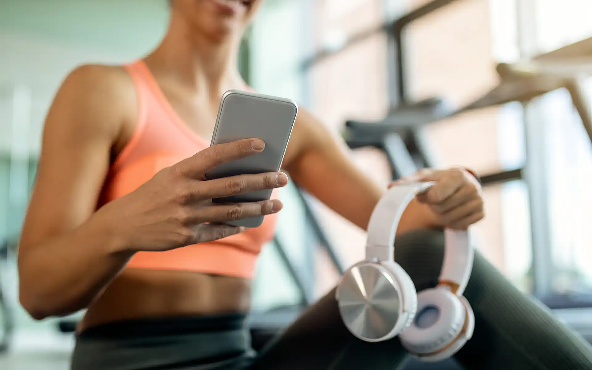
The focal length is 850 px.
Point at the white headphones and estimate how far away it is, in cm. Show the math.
Position in the image: (396, 294)
Edges: (376, 205), (435, 360)
Apparent span = √((435 − 376)² + (360 − 205)²) = 166 px
Actual span ≈ 16.8 cm
Depth = focal length × actual span / apparent span = 850 × 16.8 / 166 = 86.0 cm
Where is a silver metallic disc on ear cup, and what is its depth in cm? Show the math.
Position in the image: (369, 301)
Edges: (362, 263), (377, 340)
Apparent span = √((377 − 362)² + (340 − 263)²) = 78 px
Actual span ≈ 7.8 cm
Depth = focal length × actual span / apparent span = 850 × 7.8 / 78 = 85.0 cm
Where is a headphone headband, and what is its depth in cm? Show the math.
Position in the image: (388, 232)
Edges: (374, 208), (470, 272)
Apparent span = √((470 − 374)² + (272 − 208)²) = 115 px
Actual span ≈ 12.0 cm
Depth = focal length × actual span / apparent span = 850 × 12.0 / 115 = 88.7 cm
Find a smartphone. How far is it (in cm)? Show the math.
Position in the image: (250, 125)
Edges: (240, 225), (260, 93)
Apparent span = √((260 − 240)² + (225 − 93)²) = 134 px
Actual span ≈ 12.0 cm
Depth = focal length × actual span / apparent span = 850 × 12.0 / 134 = 76.1 cm
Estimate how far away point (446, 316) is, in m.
0.87
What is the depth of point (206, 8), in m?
1.08
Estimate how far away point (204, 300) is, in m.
1.01
